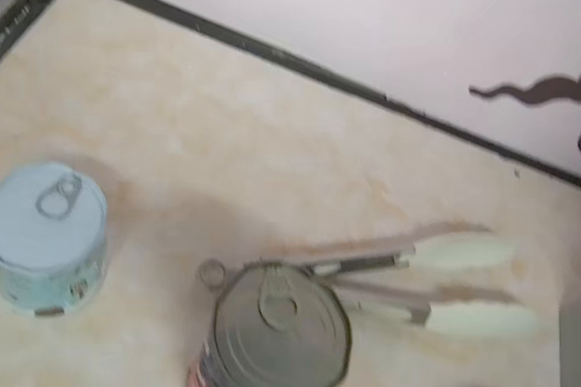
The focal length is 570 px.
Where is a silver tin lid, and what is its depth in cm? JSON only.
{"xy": [46, 206], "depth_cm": 35.2}
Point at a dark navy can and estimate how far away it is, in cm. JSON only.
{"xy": [273, 361], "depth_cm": 28.2}
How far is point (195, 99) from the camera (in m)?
0.512
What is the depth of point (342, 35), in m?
0.568
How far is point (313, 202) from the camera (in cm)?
47.4
